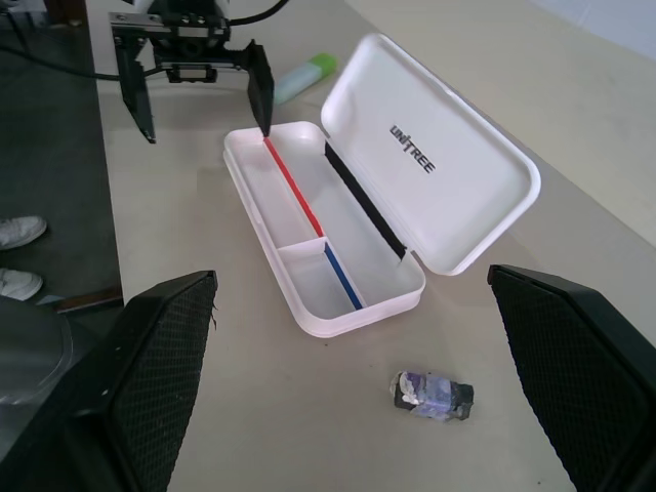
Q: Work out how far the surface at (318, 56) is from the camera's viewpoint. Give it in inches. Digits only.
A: 17.9
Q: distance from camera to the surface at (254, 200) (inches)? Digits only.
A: 12.6
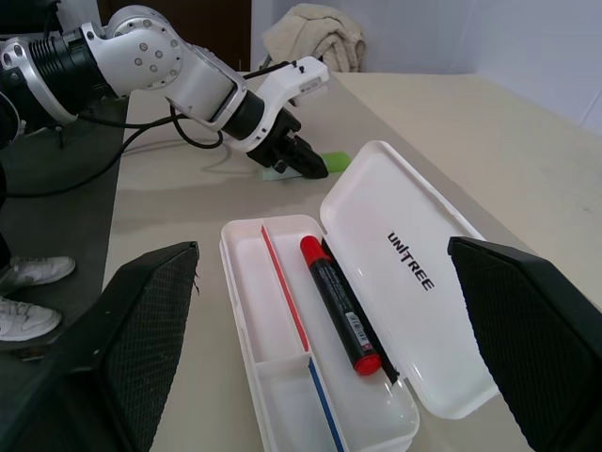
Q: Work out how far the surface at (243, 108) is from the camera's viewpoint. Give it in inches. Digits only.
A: 13.5
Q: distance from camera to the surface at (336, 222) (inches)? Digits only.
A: 12.2
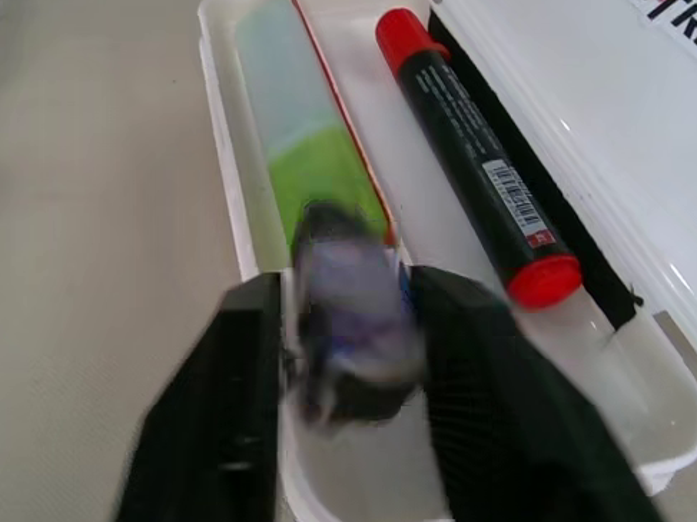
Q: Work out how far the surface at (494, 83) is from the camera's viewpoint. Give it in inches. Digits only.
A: 7.1
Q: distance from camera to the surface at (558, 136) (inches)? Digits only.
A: 6.5
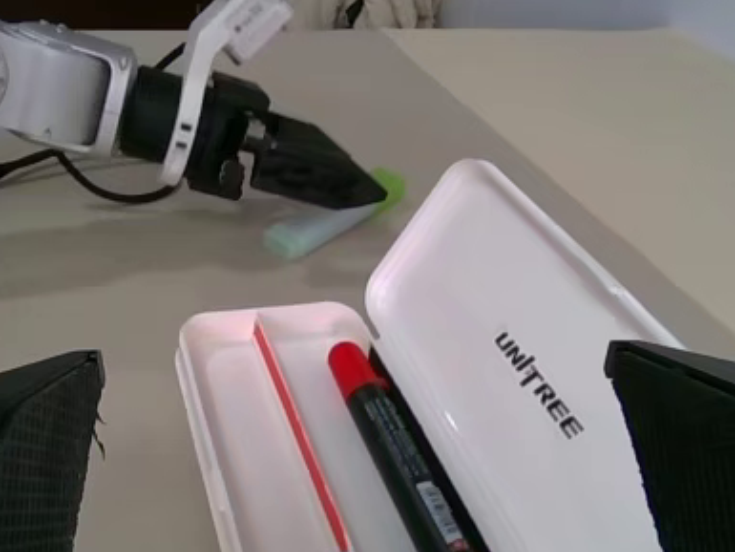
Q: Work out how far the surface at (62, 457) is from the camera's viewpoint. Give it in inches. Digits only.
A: 3.2
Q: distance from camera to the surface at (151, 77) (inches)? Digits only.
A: 14.6
